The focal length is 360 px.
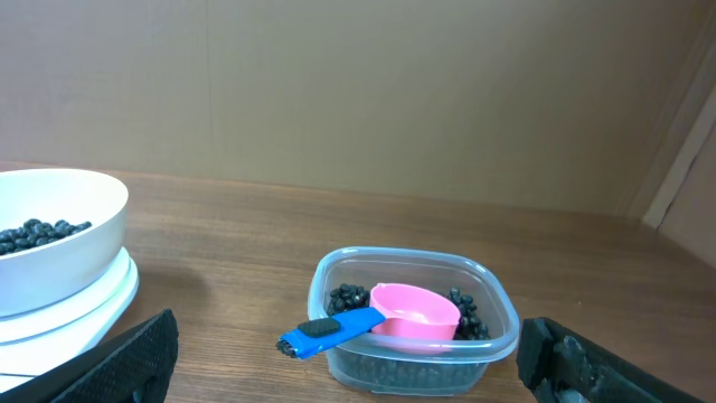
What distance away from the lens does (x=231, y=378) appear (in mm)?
286

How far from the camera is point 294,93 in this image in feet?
1.876

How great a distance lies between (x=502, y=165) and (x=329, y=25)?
36.3cm

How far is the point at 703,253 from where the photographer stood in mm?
553

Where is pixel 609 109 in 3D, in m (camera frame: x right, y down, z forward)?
(0.410, -0.148, 0.578)

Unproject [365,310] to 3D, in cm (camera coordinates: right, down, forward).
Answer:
(0.8, 7.9, 26.1)

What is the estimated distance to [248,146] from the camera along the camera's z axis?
60.9cm

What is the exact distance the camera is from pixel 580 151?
2.001 ft

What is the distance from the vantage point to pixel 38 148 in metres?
0.613

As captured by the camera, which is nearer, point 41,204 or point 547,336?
point 547,336

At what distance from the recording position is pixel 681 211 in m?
0.592

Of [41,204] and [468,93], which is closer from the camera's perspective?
[41,204]

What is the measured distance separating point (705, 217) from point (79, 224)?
0.842 meters

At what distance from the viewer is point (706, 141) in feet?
1.836

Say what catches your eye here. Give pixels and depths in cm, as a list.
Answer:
- pink scoop [416,310]: 32.3 cm

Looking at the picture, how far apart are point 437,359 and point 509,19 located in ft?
1.629

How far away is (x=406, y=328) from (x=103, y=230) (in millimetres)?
255

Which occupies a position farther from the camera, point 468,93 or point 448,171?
point 448,171
